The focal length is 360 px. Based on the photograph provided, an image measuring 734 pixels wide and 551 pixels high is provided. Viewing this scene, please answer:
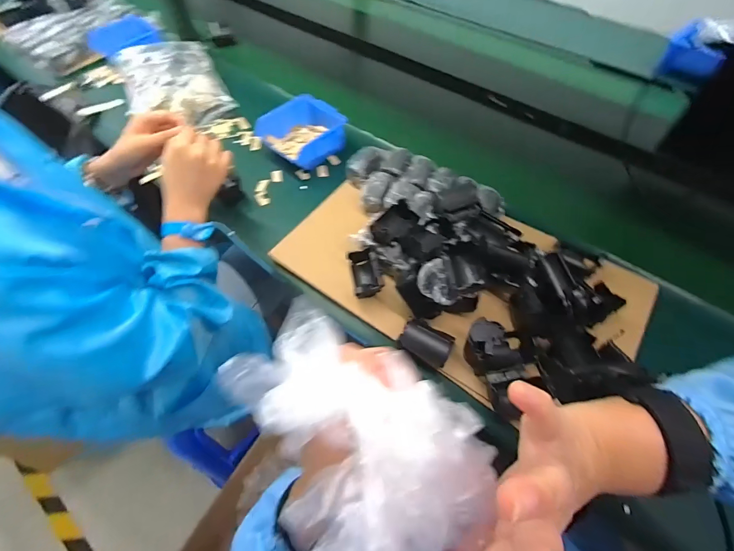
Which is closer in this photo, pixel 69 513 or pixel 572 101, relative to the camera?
pixel 572 101

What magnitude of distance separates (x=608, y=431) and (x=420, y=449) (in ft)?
0.427

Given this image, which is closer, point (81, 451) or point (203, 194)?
point (203, 194)

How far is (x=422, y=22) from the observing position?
1.224m

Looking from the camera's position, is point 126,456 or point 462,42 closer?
point 126,456

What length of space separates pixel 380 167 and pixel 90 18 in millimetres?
937

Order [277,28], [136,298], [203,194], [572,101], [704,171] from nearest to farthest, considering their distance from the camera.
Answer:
[136,298] → [203,194] → [572,101] → [704,171] → [277,28]

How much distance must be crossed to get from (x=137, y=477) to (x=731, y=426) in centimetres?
130.4

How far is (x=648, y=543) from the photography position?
391 millimetres

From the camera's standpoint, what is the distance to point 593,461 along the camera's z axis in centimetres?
20.7

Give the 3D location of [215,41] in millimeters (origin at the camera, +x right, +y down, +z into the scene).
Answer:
(-428, -662, 1010)

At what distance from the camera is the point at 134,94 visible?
790mm

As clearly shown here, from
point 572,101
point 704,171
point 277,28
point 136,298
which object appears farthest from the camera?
point 277,28

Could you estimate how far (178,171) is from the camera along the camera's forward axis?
20.03 inches

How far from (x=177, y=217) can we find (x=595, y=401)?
20.95 inches

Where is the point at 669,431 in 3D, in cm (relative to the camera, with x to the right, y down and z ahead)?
(18.2, 9.4, 21.4)

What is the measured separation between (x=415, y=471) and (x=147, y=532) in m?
1.193

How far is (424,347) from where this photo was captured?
0.469 meters

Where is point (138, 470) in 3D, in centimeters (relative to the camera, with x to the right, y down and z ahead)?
(-66.6, 56.8, 104.1)

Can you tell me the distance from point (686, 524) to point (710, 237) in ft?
2.124

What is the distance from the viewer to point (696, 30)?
0.860 metres

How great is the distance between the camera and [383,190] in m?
0.586

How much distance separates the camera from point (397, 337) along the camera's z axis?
19.50 inches
